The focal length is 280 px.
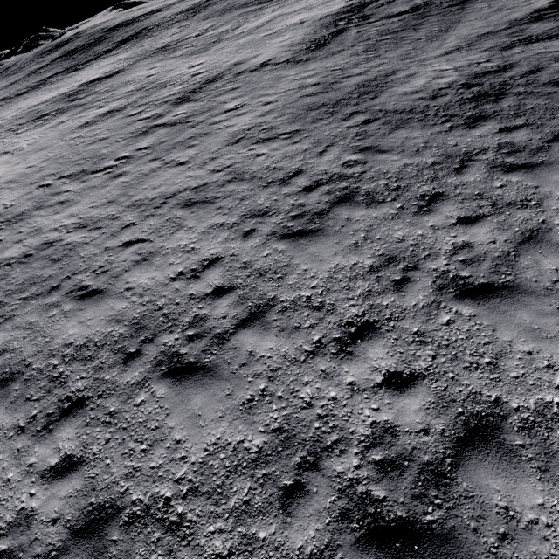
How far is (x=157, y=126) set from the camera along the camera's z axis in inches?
609

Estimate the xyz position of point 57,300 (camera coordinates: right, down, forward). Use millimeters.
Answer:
(-6092, 563, 7660)

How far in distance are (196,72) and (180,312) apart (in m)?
22.8

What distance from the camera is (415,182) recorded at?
7.40 metres

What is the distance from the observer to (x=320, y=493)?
3.88 meters

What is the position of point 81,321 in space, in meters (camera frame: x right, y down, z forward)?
(-4.90, 1.05, 6.92)

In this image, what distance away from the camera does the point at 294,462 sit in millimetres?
4156

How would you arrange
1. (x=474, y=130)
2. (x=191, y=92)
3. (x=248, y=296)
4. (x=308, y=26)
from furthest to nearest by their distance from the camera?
(x=308, y=26) → (x=191, y=92) → (x=474, y=130) → (x=248, y=296)

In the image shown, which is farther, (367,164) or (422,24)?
(422,24)

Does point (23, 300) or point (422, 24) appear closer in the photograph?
point (23, 300)

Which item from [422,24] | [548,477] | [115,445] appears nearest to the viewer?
[548,477]

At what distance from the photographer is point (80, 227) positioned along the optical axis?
9.95m

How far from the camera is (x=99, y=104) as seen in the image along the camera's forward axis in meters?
23.4

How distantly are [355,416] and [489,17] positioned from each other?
19.7 m

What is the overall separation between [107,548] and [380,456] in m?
4.12

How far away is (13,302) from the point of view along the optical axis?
7.97 meters

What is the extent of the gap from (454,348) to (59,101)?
135 ft

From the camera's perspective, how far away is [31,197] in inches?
505

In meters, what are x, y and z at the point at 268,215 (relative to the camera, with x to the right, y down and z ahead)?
(-0.31, -1.83, 7.98)

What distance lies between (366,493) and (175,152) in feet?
44.2

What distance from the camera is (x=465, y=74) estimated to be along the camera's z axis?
34.9 feet

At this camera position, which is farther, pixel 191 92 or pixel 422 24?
pixel 191 92

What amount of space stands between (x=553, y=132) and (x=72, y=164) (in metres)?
19.7
